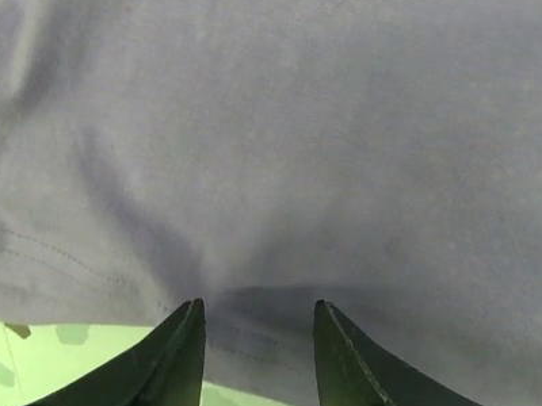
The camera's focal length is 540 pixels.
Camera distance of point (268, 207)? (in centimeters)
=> 15.0cm
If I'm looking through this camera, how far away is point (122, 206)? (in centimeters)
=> 15.7cm
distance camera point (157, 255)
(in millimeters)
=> 157mm
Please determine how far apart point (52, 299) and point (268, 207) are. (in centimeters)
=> 8.3cm
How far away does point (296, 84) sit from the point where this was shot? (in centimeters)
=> 14.3cm
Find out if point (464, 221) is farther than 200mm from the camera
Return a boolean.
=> False
